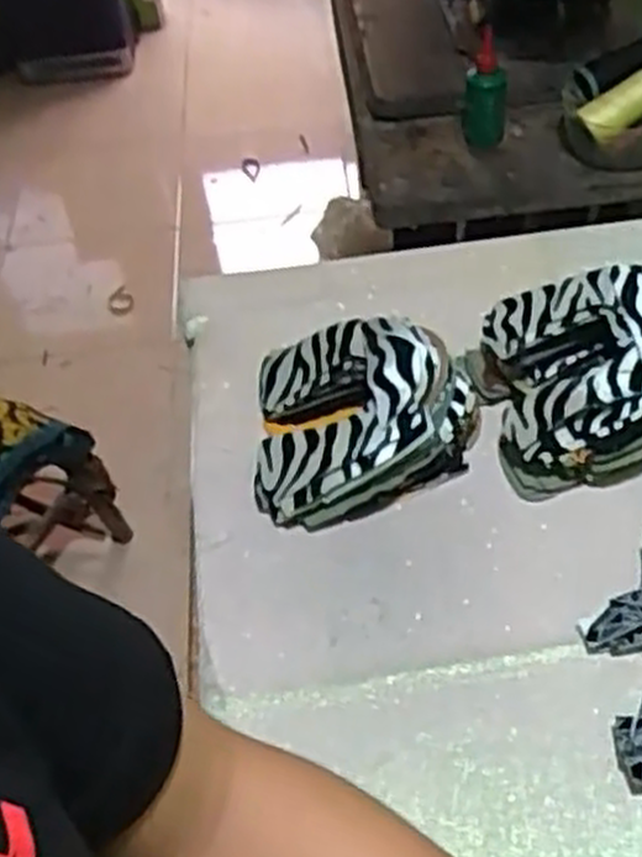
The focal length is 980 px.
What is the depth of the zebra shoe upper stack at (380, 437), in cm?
73.8
